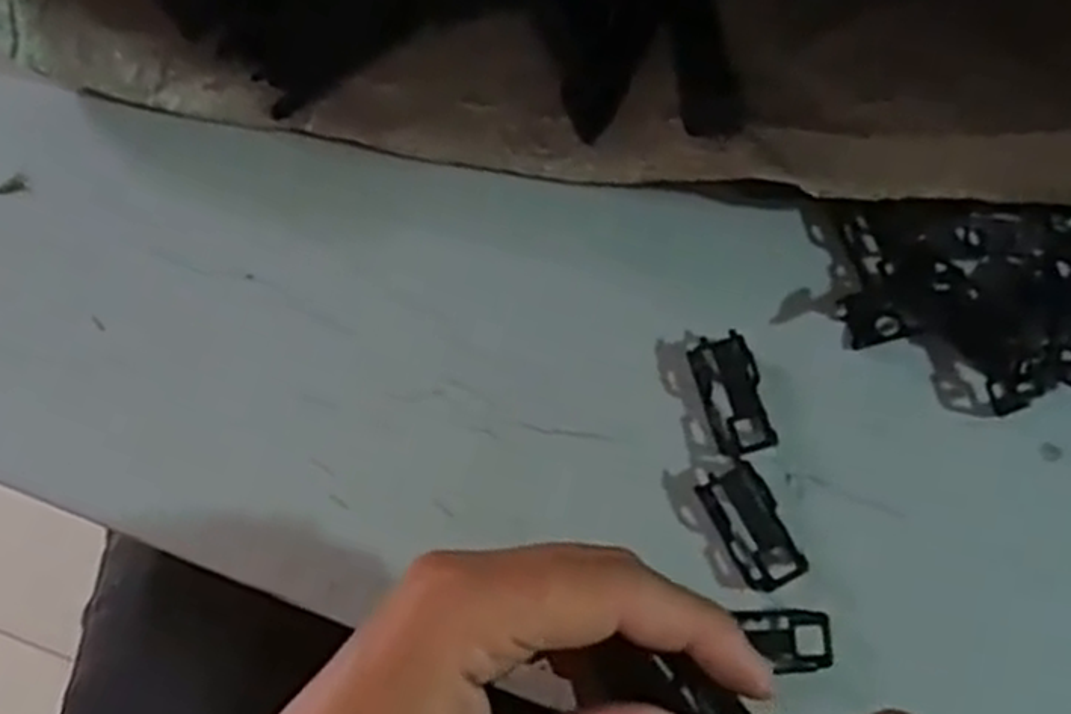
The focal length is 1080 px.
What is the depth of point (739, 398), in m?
0.347
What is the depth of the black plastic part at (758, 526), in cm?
34.3
